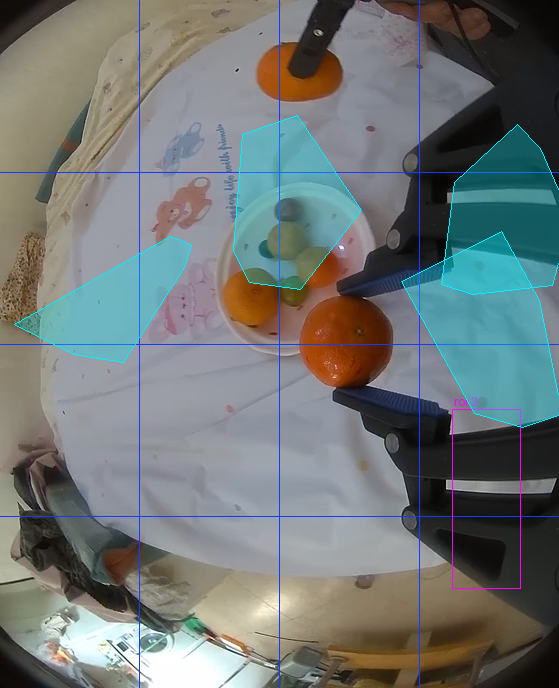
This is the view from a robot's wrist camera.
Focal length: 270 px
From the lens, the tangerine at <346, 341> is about 103 millimeters away.
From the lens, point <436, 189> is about 61 millimeters away.
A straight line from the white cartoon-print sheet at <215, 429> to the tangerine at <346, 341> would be 262 millimeters long.
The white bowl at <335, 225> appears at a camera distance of 264 millimeters.
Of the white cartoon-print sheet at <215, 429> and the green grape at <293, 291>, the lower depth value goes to the green grape.
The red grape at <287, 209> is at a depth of 270 millimeters.
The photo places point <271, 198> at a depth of 287 millimeters.
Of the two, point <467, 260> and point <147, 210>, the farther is point <147, 210>.
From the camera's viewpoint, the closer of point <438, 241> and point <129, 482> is point <438, 241>.
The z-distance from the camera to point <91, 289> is 530 millimeters.
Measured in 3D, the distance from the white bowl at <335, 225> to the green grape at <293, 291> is 89 millimeters.
